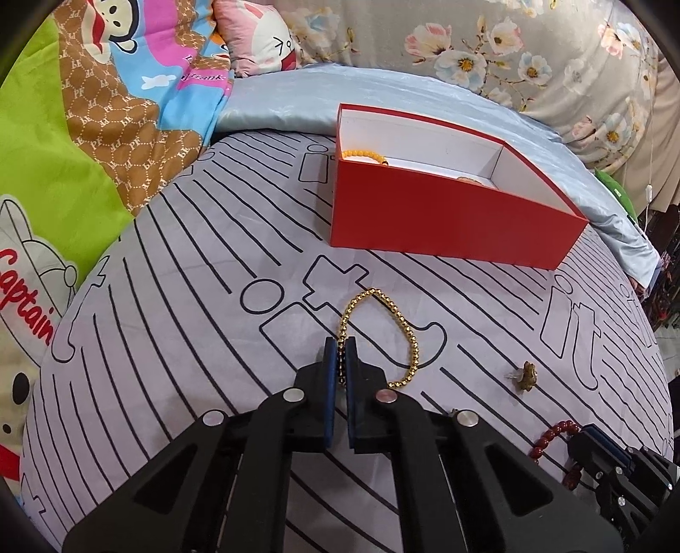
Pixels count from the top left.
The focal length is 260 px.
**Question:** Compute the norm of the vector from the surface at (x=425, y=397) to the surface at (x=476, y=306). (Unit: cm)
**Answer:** 7.6

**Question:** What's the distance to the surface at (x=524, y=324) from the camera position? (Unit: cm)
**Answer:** 15.4

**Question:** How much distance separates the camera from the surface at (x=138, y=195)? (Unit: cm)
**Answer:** 24.7

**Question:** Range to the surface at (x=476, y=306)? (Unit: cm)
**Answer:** 16.1

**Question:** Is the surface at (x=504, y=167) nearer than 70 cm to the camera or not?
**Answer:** Yes

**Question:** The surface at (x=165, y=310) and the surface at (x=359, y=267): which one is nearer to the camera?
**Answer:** surface at (x=165, y=310)

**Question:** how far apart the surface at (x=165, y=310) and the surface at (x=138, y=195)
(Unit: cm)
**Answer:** 22.6

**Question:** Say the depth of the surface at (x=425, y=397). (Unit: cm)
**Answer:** 12.0

